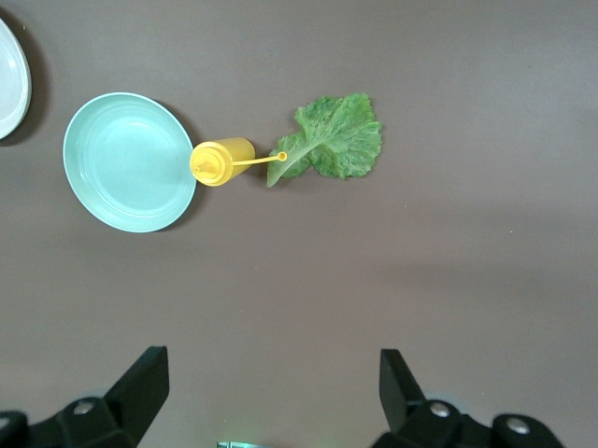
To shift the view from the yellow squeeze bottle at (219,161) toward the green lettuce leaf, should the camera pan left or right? right
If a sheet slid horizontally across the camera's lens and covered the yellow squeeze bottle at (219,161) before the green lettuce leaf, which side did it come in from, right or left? left
